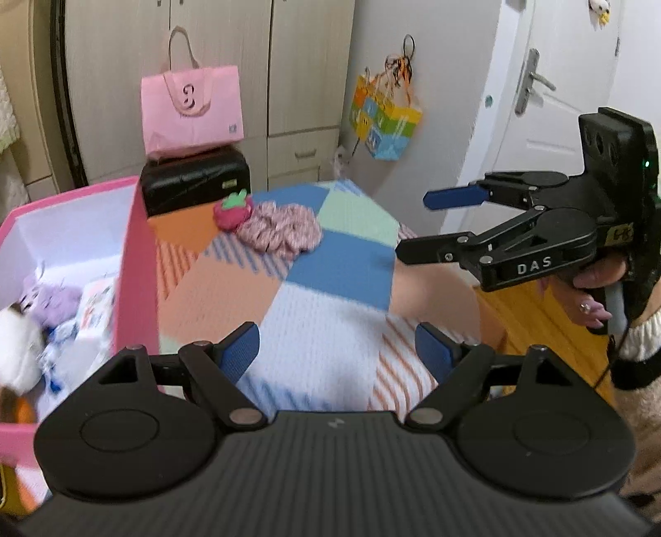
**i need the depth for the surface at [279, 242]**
Around 369 millimetres

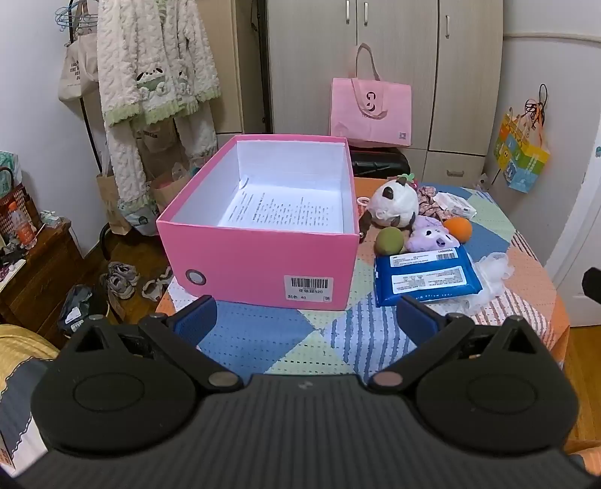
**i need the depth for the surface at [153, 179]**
Around 1260 millimetres

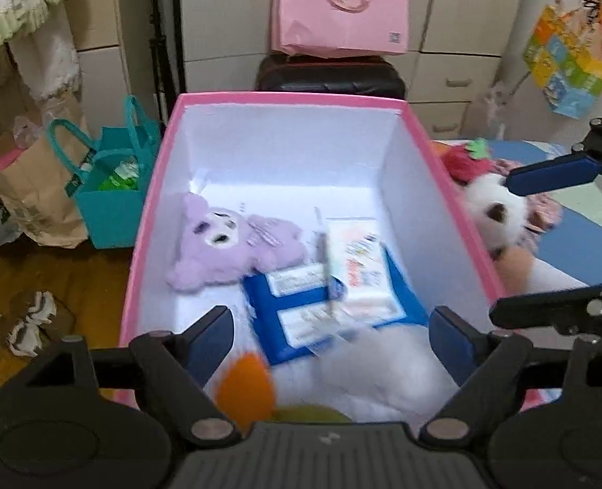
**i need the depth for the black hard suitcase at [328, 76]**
Around 864 millimetres

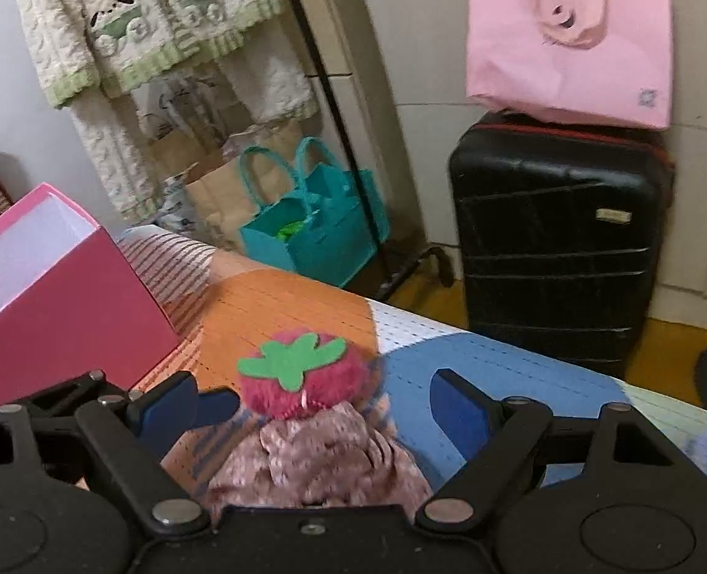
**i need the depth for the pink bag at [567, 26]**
Around 516 millimetres

